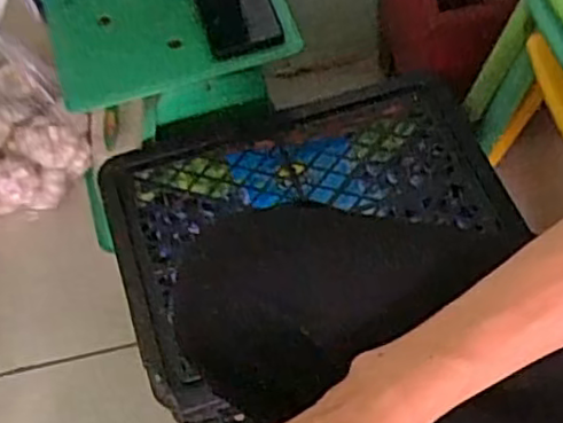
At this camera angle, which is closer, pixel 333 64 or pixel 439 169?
pixel 439 169

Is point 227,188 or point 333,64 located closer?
point 227,188

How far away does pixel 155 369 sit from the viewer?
2.347ft

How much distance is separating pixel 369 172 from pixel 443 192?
0.085 metres

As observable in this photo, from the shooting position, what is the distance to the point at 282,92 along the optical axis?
121.1 centimetres

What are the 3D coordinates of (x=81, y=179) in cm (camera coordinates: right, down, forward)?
(-28.2, -4.2, 111.7)

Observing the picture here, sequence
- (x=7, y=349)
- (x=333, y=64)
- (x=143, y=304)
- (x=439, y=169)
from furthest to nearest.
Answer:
(x=333, y=64)
(x=7, y=349)
(x=439, y=169)
(x=143, y=304)

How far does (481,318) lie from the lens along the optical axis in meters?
0.372

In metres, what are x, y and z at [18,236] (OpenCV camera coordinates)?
(-0.358, 0.038, 1.071)

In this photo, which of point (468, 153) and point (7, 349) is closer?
point (468, 153)

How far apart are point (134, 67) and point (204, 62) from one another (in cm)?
7.3

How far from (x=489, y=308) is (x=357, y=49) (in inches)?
34.92

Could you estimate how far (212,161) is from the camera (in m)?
0.873

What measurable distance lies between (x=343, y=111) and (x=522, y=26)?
214 millimetres

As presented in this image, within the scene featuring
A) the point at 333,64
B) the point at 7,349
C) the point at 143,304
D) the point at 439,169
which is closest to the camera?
the point at 143,304

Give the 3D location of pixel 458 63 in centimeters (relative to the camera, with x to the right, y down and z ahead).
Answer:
(21.3, -17.4, 93.4)

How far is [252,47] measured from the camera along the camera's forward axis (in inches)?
32.19

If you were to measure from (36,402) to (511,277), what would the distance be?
2.252 ft

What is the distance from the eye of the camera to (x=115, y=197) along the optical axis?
0.860 meters

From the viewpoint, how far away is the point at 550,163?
103.2cm

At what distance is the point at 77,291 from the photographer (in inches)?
39.67

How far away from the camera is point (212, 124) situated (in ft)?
2.989

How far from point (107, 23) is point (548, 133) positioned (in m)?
0.573
